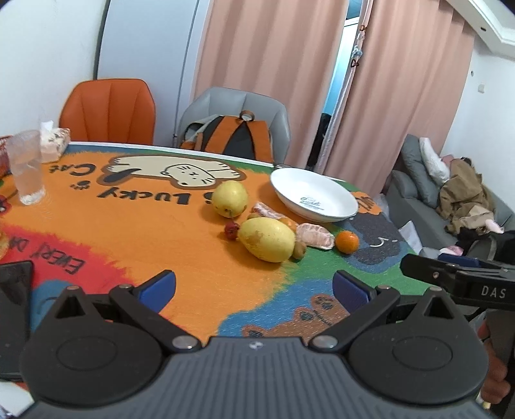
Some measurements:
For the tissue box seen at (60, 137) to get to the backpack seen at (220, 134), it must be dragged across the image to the right.
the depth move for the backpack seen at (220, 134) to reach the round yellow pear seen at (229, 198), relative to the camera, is closer
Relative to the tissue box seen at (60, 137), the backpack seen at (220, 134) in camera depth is farther.
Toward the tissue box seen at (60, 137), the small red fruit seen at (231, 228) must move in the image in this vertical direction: up.
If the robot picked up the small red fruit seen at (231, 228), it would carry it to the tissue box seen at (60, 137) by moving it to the left in the frame.
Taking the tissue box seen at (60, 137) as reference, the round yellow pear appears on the right side in the photo.
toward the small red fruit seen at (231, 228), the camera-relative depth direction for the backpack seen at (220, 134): closer
